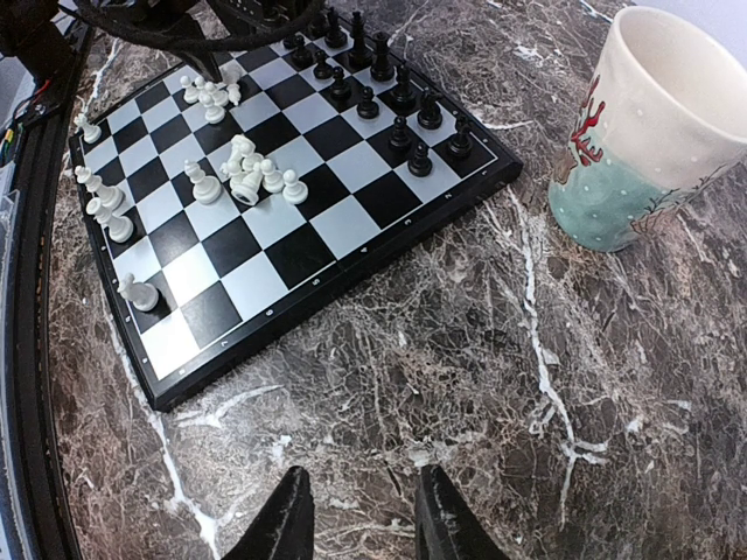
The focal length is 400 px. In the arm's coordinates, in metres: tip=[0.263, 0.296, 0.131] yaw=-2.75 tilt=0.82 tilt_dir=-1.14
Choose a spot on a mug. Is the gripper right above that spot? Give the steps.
Mug: pixel (660, 128)
Going straight down, the gripper lands at: (374, 455)
Gap right in the picture ≈ 0.125 m
Gap up in the picture ≈ 0.120 m
Picture right, in the arm's axes = (cos(yaw), sin(yaw)) = (cos(-2.75), sin(-2.75)) = (-0.924, -0.382)
Picture up, in the arm's axes = (-sin(yaw), cos(yaw)) = (0.382, -0.924)
Move = gap right × picture right + gap up × picture up = 0.125 × (-0.924, -0.382) + 0.120 × (0.382, -0.924) = (-0.070, -0.159) m
New position = tip + move = (0.263, 0.296) + (-0.070, -0.159) = (0.193, 0.137) m
Length of the move = √((-0.070)² + (-0.159)²) = 0.174 m
Lined up (within 0.02 m)? 0.174 ≥ 0.02, so no
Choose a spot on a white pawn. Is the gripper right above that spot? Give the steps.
White pawn: pixel (138, 292)
Going straight down, the gripper lands at: (374, 455)
Gap right in the picture ≈ -0.138 m
Gap up in the picture ≈ 0.086 m
Picture right, in the arm's axes = (cos(yaw), sin(yaw)) = (cos(-2.75), sin(-2.75)) = (-0.924, -0.382)
Picture up, in the arm's axes = (-sin(yaw), cos(yaw)) = (0.382, -0.924)
Move = gap right × picture right + gap up × picture up = -0.138 × (-0.924, -0.382) + 0.086 × (0.382, -0.924) = (0.160, -0.027) m
New position = tip + move = (0.263, 0.296) + (0.160, -0.027) = (0.423, 0.269) m
Length of the move = √(0.160² + (-0.027)²) = 0.162 m
Lined up (within 0.02 m)? 0.162 ≥ 0.02, so no
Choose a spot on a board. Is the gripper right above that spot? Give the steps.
Board: pixel (239, 273)
Going straight down, the gripper lands at: (374, 455)
Gap right in the picture ≈ -0.079 m
Gap up in the picture ≈ 0.103 m
Picture right, in the arm's axes = (cos(yaw), sin(yaw)) = (cos(-2.75), sin(-2.75)) = (-0.924, -0.382)
Picture up, in the arm's axes = (-sin(yaw), cos(yaw)) = (0.382, -0.924)
Move = gap right × picture right + gap up × picture up = -0.079 × (-0.924, -0.382) + 0.103 × (0.382, -0.924) = (0.112, -0.065) m
New position = tip + move = (0.263, 0.296) + (0.112, -0.065) = (0.375, 0.231) m
Length of the move = √(0.112² + (-0.065)²) = 0.129 m
Lined up (within 0.02 m)? 0.129 ≥ 0.02, so no
